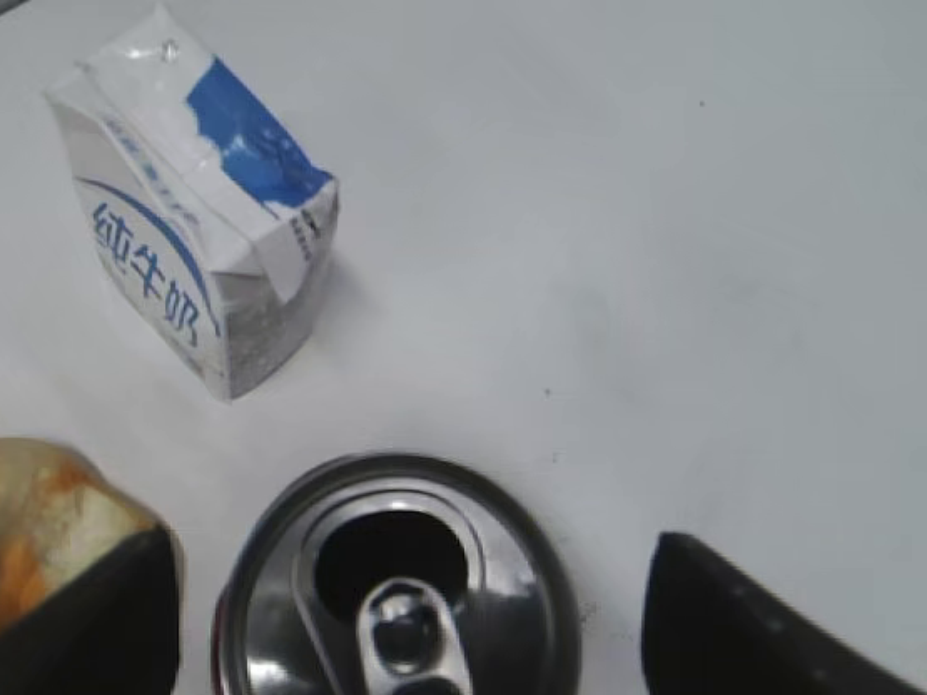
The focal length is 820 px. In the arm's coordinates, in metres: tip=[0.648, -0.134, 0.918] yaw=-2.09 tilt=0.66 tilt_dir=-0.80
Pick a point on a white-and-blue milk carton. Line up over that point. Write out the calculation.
White-and-blue milk carton: at (192, 234)
Spot straight below the gripper: (411, 598)
Offset right in the image ≈ -0.039 m
Offset up in the image ≈ 0.080 m
Image right, in the arm's axes = (cos(yaw), sin(yaw)) = (cos(-2.09), sin(-2.09)) = (-0.496, -0.868)
Image up, in the arm's axes = (-sin(yaw), cos(yaw)) = (0.868, -0.496)
Move = offset right · image right + offset up · image up = -0.039 · (-0.496, -0.868) + 0.080 · (0.868, -0.496) = (0.089, -0.006) m
Target = tip + move = (0.648, -0.134) + (0.089, -0.006) = (0.737, -0.140) m
Distance to move = √(0.089² + (-0.006)²) = 0.089 m
Lined up to begin with (within 0.02 m)? 0.089 ≥ 0.02, so no
